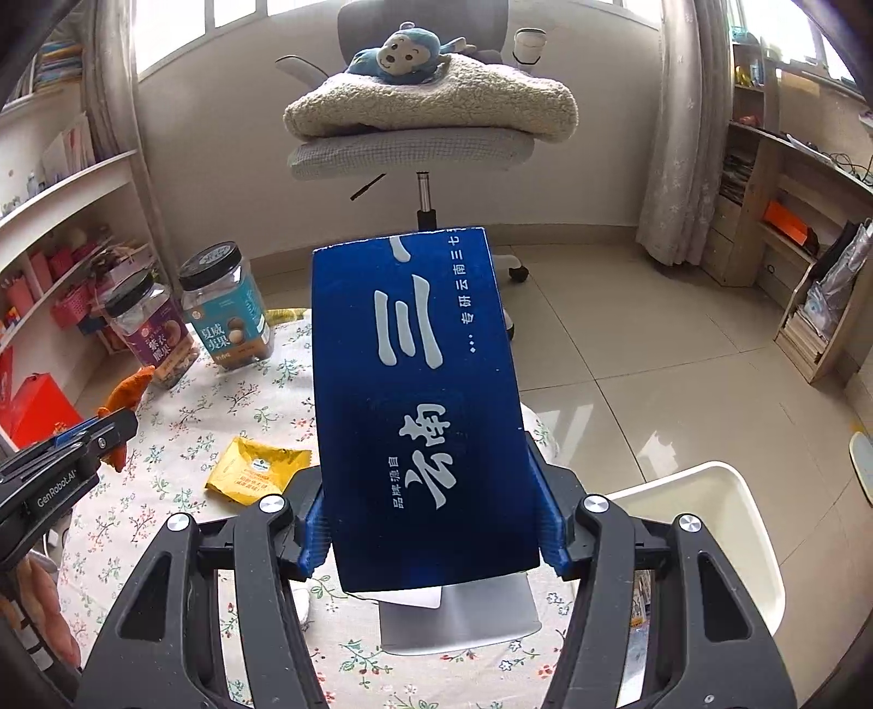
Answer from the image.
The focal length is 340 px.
The span of the blue carton from edge to edge is 5.9 cm.
The vector from the yellow snack packet near (257, 472) to the blue carton near (420, 393) has a length of 28.5 cm.
